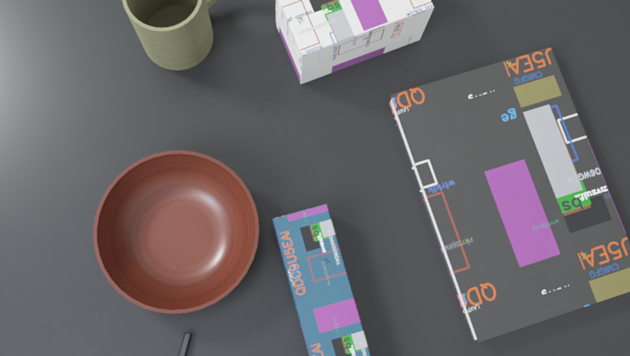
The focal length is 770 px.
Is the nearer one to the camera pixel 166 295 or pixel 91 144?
pixel 166 295

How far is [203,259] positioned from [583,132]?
1.177ft

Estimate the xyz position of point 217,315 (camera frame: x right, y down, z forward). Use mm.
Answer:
(-85, 119, 670)

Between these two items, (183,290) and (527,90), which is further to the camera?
(527,90)

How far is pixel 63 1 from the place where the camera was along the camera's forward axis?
0.724 m

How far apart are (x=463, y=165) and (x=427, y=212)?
0.052 meters

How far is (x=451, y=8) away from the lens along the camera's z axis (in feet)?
2.419

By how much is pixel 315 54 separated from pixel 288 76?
0.228 feet

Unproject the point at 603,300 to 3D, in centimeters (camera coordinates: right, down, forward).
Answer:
(25.5, 10.9, 68.5)

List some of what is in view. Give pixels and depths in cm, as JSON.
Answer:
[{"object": "bowl", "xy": [176, 231], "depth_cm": 68.0}]

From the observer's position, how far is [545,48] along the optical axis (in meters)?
0.714

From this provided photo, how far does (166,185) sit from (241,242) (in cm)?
8.4

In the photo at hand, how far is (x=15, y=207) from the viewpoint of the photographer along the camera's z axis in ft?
2.241

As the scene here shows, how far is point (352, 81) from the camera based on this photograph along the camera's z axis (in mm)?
718

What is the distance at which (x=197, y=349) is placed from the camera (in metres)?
0.664

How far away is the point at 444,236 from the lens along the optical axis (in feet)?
2.211

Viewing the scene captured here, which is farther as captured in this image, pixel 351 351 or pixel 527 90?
pixel 527 90

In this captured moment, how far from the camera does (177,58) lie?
687 mm
